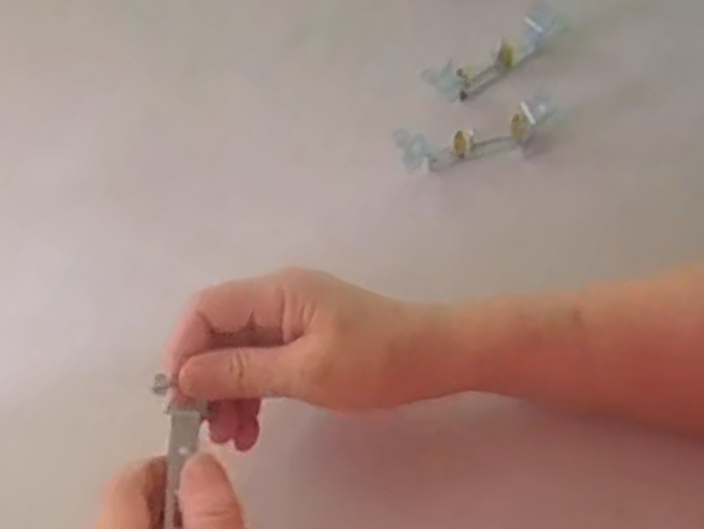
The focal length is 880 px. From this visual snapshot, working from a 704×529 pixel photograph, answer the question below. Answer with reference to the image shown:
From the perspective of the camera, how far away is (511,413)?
18.14 inches

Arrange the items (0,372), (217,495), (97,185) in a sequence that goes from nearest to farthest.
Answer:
(217,495)
(0,372)
(97,185)

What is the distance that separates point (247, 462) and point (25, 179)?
29.9 centimetres

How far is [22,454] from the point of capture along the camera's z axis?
50.7cm

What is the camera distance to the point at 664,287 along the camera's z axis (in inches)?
16.82

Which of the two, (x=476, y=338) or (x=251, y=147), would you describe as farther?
(x=251, y=147)

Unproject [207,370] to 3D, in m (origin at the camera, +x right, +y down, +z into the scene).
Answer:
(-0.068, 0.050, 0.415)

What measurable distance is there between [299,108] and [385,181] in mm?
74

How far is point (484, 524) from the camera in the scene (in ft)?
1.488

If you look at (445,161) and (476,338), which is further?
(445,161)

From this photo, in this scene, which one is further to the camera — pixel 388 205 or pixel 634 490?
pixel 388 205

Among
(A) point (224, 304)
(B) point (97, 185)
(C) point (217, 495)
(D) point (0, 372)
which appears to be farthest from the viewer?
(B) point (97, 185)

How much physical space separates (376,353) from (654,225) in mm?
255

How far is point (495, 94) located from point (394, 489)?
28.5 centimetres

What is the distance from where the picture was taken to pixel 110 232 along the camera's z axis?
59.3 centimetres

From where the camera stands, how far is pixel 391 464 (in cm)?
46.3

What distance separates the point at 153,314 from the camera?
1.743ft

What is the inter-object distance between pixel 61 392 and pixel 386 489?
0.206 m

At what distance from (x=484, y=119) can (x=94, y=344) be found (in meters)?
0.297

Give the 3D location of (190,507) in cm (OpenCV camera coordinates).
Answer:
(-7.0, 10.5, 37.6)

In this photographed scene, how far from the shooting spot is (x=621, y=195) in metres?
0.579

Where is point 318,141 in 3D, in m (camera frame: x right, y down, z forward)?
(-0.021, -0.079, 0.567)

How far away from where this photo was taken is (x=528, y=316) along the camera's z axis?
427mm
